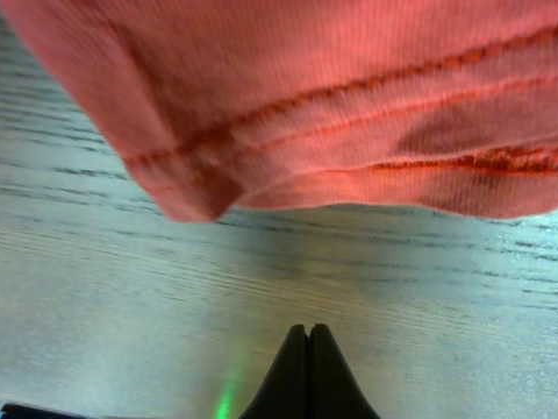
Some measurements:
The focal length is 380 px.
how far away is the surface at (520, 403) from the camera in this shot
approximately 12.3 cm
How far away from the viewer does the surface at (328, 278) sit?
approximately 9.4 cm
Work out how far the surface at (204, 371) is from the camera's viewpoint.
approximately 17.6 cm
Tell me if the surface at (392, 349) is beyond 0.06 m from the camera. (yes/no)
yes
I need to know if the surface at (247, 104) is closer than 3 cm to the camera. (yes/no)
no
